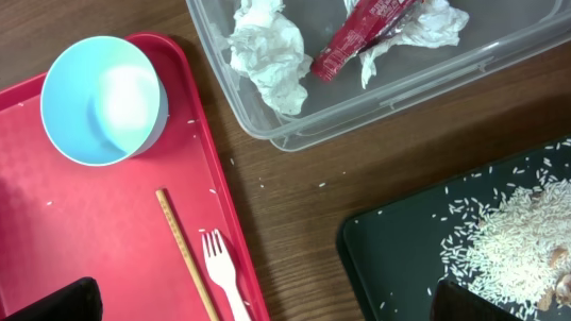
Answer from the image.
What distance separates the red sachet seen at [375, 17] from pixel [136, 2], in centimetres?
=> 24.5 cm
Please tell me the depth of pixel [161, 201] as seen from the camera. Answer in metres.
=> 0.339 m
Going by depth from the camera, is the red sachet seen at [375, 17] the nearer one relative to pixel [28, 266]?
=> Yes
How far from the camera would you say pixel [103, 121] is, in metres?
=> 0.349 m
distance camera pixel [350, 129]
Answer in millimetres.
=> 330 mm
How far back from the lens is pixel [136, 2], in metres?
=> 0.358 m
